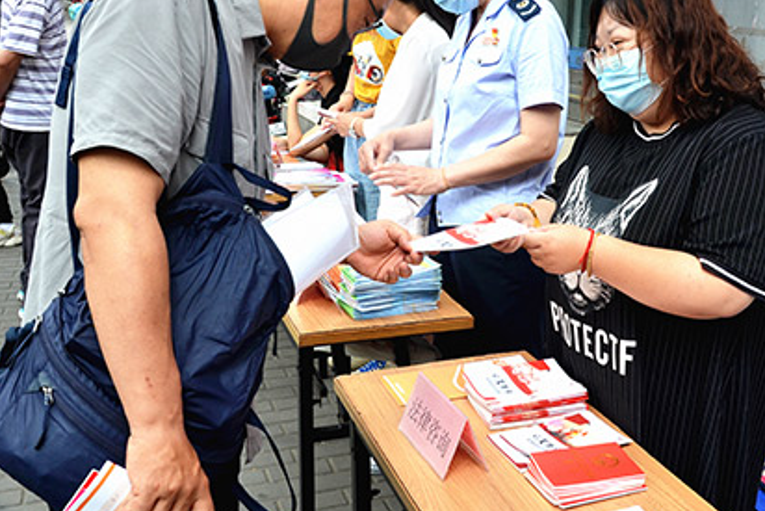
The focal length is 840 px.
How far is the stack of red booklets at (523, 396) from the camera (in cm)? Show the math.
Endpoints: (471, 404), (581, 384)
Actual size ≈ 25.0 cm
Size in pixels = sqrt((581 - 471)^2 + (404 - 384)^2) = 112 px
Depth = focal length * actual size / size in pixels = 840 * 25.0 / 112 = 187.5 cm
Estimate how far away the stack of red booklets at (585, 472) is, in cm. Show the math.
Endpoints: (531, 484), (638, 466)
Actual size ≈ 20.5 cm
Size in pixels = sqrt((638 - 531)^2 + (484 - 466)^2) = 109 px
Depth = focal length * actual size / size in pixels = 840 * 20.5 / 109 = 158.0 cm
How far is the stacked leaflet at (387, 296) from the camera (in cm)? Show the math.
Endpoints: (319, 286), (441, 276)
Actual size ≈ 40.0 cm
Size in pixels = sqrt((441 - 319)^2 + (286 - 276)^2) = 122 px
Depth = focal length * actual size / size in pixels = 840 * 40.0 / 122 = 275.4 cm
